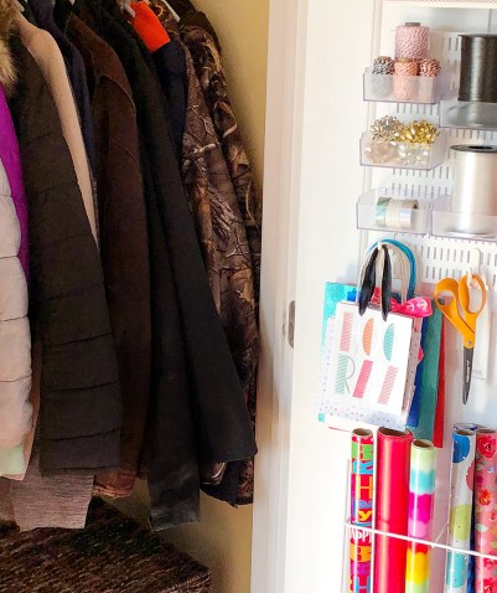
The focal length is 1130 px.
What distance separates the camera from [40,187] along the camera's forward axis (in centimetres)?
185

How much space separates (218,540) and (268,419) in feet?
1.51

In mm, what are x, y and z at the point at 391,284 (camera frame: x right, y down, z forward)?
(230, -19, 1817)

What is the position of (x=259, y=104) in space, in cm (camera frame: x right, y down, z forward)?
(2, -38, 223)

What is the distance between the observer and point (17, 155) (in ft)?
6.11

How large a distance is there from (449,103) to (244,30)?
2.20ft

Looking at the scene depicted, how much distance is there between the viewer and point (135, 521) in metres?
2.65

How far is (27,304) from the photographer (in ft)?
6.12

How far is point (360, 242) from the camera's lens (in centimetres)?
189

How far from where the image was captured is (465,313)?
178 centimetres

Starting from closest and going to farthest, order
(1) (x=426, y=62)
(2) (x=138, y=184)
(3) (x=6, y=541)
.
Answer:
(1) (x=426, y=62)
(2) (x=138, y=184)
(3) (x=6, y=541)

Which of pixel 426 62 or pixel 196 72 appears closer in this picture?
pixel 426 62

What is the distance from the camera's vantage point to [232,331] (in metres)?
2.18

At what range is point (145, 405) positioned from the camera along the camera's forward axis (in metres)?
2.01

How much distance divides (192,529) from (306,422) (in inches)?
27.9

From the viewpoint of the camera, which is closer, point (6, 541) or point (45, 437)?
point (45, 437)

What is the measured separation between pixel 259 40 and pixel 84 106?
0.43 metres

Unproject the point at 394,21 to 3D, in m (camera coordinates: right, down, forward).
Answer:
(0.23, -0.44, 1.79)

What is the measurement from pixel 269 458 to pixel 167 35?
0.83m

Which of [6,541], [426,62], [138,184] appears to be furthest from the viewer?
[6,541]

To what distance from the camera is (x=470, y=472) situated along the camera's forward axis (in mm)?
1788

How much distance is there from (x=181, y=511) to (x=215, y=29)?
0.96 meters
